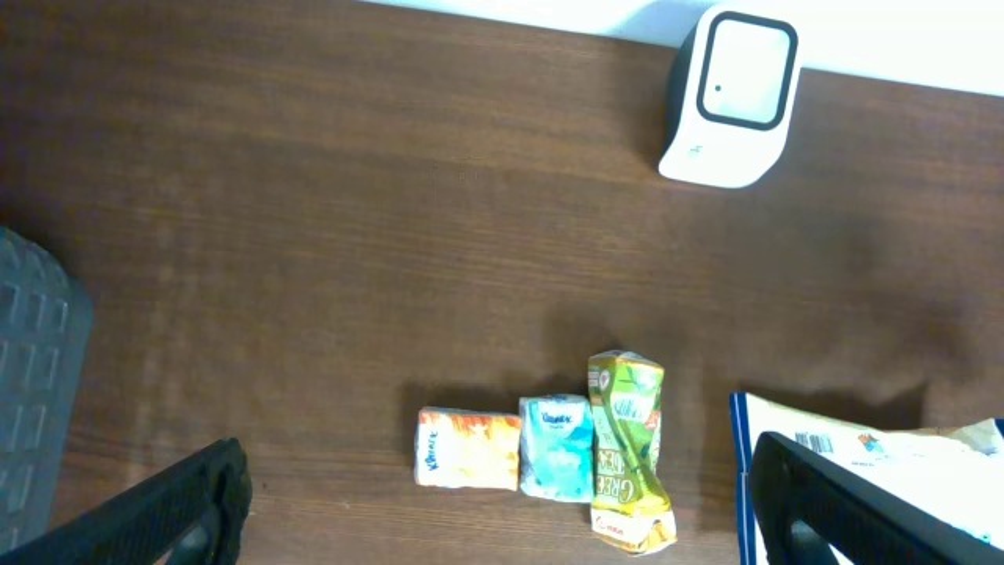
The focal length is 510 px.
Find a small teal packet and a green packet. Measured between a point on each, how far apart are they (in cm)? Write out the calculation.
Small teal packet: at (556, 440), depth ≈ 36.8 cm
Green packet: at (632, 510), depth ≈ 34.7 cm
Gap in the image plane ≈ 6.6 cm
Depth gap = 36.8 - 34.7 = 2.1 cm
Distance = sqrt(gap in the image plane^2 + depth gap^2) = sqrt(6.6^2 + 2.1^2) = 6.9 cm
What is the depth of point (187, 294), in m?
0.396
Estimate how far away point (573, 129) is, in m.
0.463
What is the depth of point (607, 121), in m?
0.468
